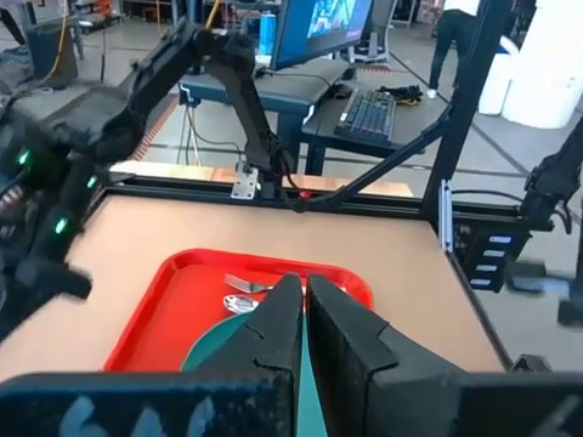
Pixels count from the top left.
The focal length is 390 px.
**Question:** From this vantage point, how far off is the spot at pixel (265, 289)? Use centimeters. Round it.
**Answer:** 66 cm

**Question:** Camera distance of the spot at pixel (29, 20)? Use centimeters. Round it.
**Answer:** 471 cm

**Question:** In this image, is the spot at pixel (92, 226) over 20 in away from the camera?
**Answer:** Yes

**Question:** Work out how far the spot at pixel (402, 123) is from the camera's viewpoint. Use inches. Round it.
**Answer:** 49 in

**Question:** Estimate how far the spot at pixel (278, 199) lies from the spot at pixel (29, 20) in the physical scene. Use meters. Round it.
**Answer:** 5.56 m

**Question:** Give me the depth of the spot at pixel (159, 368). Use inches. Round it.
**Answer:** 21 in

